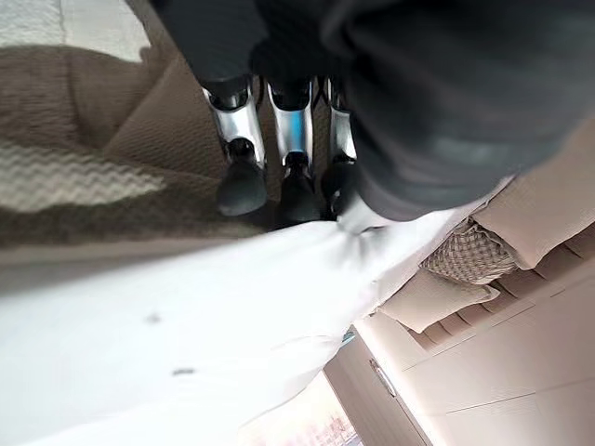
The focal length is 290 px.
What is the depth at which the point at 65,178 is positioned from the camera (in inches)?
4.45

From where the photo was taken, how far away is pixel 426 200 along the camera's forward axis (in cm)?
10.1

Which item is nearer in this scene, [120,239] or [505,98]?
[505,98]

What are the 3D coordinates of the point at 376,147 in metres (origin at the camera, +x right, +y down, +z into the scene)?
(0.023, -0.029, 0.091)

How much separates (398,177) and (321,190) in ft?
0.266

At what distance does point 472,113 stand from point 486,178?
27mm

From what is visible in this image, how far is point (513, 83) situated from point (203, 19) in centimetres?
8.9

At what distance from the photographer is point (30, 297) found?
96 millimetres

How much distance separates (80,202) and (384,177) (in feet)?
0.374

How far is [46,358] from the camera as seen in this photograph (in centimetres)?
10.7

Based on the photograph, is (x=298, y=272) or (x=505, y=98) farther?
(x=298, y=272)

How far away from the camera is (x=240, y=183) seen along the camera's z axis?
0.128 metres

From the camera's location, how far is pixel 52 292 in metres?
0.100

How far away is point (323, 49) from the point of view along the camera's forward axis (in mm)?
88

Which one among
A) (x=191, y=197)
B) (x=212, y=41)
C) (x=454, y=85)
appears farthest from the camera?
(x=191, y=197)

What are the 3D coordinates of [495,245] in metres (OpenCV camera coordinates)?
(0.761, 0.024, 1.165)

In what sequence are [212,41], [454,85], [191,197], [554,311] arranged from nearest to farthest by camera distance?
[454,85] < [212,41] < [191,197] < [554,311]

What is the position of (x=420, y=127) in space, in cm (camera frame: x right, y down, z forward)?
(3.1, -2.9, 7.7)

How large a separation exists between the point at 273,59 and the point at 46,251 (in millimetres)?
104

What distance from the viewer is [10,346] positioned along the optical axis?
9.6cm

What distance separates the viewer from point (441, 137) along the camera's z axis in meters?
0.076

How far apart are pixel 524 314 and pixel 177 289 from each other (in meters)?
1.553
